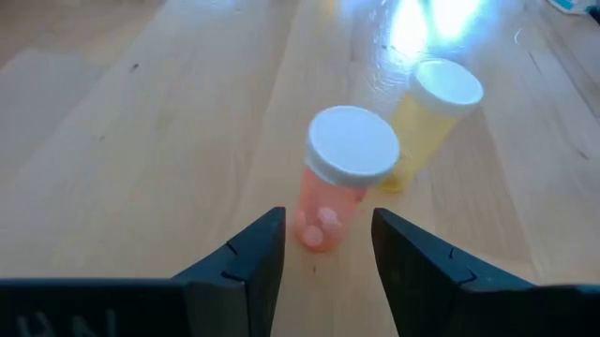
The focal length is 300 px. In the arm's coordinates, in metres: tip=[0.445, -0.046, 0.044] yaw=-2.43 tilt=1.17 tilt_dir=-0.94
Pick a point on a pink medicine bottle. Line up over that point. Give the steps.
Pink medicine bottle: pixel (327, 208)
Spot straight below the gripper: (330, 223)
Error right in the picture ~ -0.003 m
Error up in the picture ~ 0.001 m
Picture right, in the arm's axes = (cos(yaw), sin(yaw)) = (cos(-2.43), sin(-2.43)) = (-0.757, -0.653)
Picture up, in the arm's axes = (-sin(yaw), cos(yaw)) = (0.653, -0.757)
Move = error right * picture right + error up * picture up = -0.003 * (-0.757, -0.653) + 0.001 * (0.653, -0.757) = (0.003, 0.001) m
Goal = tip + move = (0.445, -0.046) + (0.003, 0.001) = (0.448, -0.045) m
Length of the move = sqrt(0.003**2 + 0.001**2) = 0.003 m
Already lined up (within 0.02 m)? 0.003 < 0.02, so yes
